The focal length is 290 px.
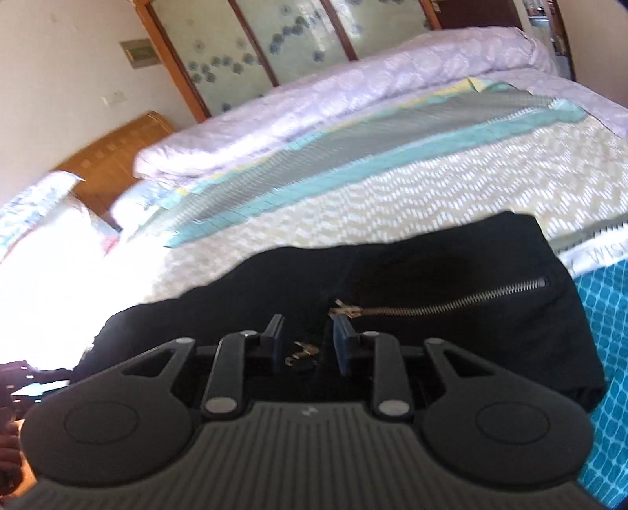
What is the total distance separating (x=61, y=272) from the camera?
71.5cm

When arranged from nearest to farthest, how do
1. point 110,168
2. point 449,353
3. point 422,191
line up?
point 449,353, point 422,191, point 110,168

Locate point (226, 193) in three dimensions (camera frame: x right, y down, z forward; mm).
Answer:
(-201, -149, 693)

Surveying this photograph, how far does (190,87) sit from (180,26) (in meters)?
0.592

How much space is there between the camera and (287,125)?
998 millimetres

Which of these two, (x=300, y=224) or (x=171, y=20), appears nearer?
(x=300, y=224)

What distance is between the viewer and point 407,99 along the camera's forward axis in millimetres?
687

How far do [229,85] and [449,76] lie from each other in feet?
6.300

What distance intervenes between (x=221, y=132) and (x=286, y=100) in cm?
32.7

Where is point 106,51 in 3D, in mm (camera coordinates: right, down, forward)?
(-1387, -1391, 1280)

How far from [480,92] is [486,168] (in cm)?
40.1

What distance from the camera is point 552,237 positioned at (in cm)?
19.4

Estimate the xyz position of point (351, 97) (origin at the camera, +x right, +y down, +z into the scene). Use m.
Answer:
(0.153, -0.546, 0.912)

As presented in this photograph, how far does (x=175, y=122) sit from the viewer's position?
1.915 m

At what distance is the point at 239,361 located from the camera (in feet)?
0.248

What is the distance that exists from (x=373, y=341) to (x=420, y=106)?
688 millimetres

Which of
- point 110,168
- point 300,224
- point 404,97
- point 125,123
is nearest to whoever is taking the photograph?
point 300,224

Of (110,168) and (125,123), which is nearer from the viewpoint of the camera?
(110,168)

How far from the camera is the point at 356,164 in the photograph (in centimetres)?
48.8

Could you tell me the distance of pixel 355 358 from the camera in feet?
0.294

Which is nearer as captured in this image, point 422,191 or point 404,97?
point 422,191

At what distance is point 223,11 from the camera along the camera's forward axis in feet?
5.327

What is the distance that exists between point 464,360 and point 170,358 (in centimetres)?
8.9
